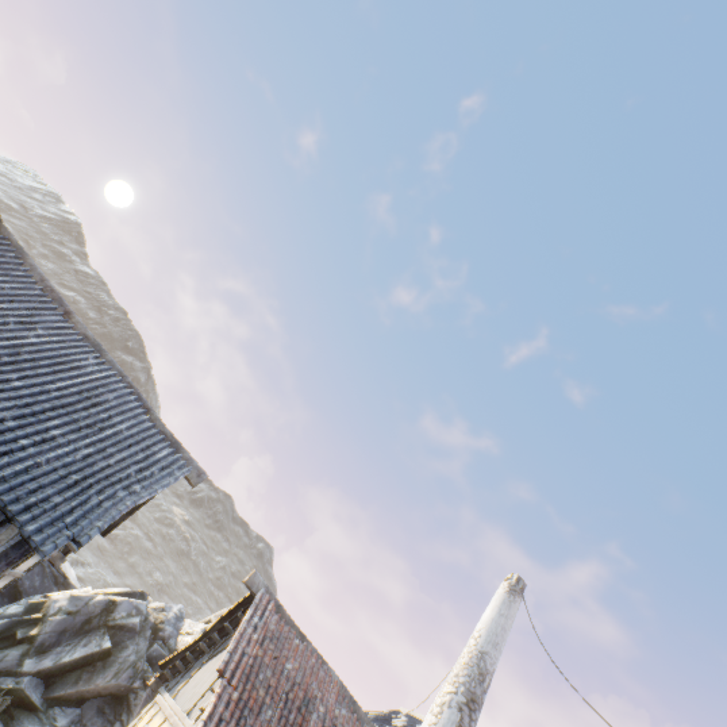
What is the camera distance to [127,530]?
64.5 m

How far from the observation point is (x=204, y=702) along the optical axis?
824 cm

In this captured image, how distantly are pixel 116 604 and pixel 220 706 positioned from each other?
1016 cm

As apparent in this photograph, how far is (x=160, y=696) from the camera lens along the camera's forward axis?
390 inches

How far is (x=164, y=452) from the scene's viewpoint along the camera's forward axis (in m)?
9.61

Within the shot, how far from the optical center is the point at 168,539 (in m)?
77.9

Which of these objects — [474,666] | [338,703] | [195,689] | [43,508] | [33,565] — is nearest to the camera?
[43,508]

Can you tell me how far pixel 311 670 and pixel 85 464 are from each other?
6889mm

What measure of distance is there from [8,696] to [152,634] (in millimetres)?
4247

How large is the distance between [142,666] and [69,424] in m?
10.8

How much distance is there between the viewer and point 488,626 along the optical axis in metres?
13.3

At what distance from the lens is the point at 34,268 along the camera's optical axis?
9.87 m

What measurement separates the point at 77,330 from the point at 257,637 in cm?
796

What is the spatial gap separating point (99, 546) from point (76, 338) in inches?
2243

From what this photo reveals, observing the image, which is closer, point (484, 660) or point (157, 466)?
point (157, 466)

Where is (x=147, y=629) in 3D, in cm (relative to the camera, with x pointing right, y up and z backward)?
(-776, -950, -1530)

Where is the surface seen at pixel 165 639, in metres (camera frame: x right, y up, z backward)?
(-7.18, -9.96, -15.44)

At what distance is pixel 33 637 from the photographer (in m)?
13.4

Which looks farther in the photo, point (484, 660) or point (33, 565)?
point (484, 660)

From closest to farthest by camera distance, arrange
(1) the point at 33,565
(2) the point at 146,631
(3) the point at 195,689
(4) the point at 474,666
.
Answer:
(1) the point at 33,565 → (3) the point at 195,689 → (4) the point at 474,666 → (2) the point at 146,631

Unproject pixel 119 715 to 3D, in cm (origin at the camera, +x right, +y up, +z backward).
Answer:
(-748, -1073, -1303)

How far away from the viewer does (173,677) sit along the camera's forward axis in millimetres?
10511

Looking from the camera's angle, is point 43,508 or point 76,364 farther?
point 76,364
